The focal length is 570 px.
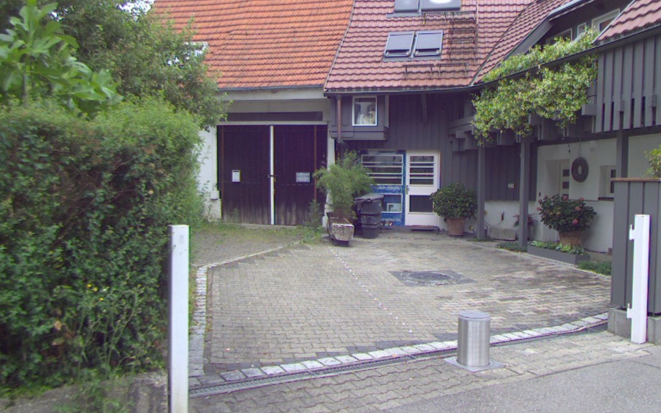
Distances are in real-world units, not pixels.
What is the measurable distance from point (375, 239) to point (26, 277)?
10819 millimetres

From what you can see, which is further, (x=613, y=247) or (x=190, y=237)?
(x=613, y=247)

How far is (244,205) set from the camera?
54.9 feet

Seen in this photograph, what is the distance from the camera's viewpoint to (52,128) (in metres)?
2.88

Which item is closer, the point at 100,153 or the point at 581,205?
the point at 100,153

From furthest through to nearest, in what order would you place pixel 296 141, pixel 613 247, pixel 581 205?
pixel 296 141 → pixel 581 205 → pixel 613 247

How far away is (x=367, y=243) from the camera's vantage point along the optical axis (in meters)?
12.6

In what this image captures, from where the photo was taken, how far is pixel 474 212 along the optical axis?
46.7ft

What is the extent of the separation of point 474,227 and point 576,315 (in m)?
7.75

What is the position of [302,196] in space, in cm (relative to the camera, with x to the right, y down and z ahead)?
(-81, -29, 1631)

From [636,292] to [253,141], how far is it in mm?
12404

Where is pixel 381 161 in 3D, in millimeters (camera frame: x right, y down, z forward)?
(1659, -1397, 18263)

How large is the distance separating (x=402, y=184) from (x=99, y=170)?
13.1 m

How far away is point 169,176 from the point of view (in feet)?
11.5

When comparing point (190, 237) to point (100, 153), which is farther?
point (190, 237)

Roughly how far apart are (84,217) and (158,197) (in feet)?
1.50

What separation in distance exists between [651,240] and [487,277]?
3.25 meters

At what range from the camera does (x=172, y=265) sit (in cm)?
333

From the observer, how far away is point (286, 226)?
15.3 meters

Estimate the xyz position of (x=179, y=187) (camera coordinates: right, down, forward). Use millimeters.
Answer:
(-1023, -124, 3846)

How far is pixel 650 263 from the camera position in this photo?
571 centimetres

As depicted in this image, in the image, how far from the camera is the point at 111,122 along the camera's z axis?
353 cm

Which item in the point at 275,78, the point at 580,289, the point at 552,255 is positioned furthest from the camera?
the point at 275,78
